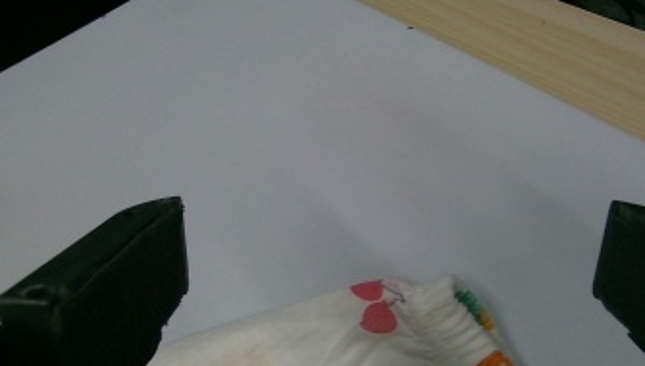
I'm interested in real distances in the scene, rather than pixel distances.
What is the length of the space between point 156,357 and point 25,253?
9.7cm

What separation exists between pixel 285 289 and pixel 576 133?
0.143 m

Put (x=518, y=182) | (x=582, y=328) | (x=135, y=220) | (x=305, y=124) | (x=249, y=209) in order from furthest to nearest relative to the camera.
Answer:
(x=305, y=124)
(x=249, y=209)
(x=518, y=182)
(x=582, y=328)
(x=135, y=220)

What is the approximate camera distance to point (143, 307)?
7.3 centimetres

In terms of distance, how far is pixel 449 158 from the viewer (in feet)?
0.611

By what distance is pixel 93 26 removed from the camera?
32.0 cm

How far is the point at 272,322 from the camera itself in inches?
6.21

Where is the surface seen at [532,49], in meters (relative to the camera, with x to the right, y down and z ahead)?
(0.128, -0.081, 0.245)

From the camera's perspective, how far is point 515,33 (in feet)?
0.841

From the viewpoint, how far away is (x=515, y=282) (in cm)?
15.0

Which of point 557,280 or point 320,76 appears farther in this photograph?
point 320,76

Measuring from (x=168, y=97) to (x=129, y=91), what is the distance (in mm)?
30

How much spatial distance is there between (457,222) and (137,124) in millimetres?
185

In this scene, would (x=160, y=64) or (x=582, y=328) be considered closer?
(x=582, y=328)

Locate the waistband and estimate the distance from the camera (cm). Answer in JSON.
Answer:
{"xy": [436, 305], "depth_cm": 13.5}

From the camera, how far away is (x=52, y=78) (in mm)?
290

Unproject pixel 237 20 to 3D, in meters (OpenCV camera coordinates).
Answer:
(-0.057, -0.110, 0.286)

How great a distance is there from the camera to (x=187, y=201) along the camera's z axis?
20.5 centimetres
